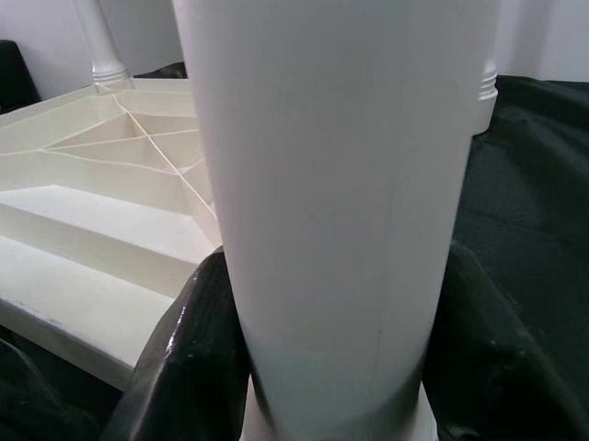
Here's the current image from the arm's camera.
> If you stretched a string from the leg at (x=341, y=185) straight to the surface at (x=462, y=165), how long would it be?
roughly 1.9 centimetres
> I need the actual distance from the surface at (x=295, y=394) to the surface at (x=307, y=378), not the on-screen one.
roughly 0.5 centimetres
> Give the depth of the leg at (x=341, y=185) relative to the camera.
roughly 5.0 centimetres
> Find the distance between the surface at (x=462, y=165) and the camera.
roughly 5.4 centimetres
